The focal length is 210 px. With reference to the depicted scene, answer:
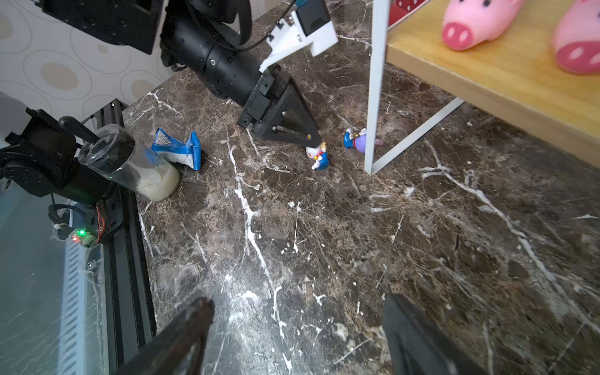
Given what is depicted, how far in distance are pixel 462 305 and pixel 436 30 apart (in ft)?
0.705

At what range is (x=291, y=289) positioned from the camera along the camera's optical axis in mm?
239

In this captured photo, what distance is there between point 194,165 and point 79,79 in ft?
1.449

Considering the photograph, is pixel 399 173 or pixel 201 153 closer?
pixel 399 173

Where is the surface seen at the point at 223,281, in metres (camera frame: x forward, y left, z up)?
(0.264, 0.095, -0.112)

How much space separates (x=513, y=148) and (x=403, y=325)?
0.932 feet

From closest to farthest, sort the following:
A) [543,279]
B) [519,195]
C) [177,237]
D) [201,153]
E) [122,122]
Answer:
[543,279]
[519,195]
[177,237]
[201,153]
[122,122]

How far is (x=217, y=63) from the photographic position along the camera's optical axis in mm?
230

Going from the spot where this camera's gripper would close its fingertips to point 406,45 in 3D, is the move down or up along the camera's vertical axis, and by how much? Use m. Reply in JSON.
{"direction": "up", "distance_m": 0.134}

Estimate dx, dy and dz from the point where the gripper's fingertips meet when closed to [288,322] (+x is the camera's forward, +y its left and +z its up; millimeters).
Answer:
(130, 12, -86)

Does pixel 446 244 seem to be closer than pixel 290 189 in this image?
Yes

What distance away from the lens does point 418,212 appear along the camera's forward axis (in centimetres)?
24.1

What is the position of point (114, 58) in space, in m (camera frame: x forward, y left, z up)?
(0.516, 0.456, 0.292)

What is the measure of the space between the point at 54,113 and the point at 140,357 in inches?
30.01

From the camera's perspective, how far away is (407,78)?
13.19 inches

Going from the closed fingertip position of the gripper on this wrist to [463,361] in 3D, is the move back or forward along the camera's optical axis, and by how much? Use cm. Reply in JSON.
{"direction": "back", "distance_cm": 3.6}

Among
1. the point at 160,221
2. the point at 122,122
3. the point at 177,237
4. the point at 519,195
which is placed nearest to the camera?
the point at 519,195

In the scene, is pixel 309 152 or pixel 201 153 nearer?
pixel 309 152

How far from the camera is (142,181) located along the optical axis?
1.029ft

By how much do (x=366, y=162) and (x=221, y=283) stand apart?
0.752 feet

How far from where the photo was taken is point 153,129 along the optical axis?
1.500 feet

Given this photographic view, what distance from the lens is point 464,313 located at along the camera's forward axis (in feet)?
0.627

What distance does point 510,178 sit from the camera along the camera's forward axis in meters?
0.231

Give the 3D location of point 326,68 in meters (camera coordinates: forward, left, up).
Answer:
(0.400, -0.052, 0.210)

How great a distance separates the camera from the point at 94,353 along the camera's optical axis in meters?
0.262

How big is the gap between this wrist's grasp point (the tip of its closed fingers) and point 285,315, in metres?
0.157

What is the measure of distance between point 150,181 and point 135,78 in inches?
16.14
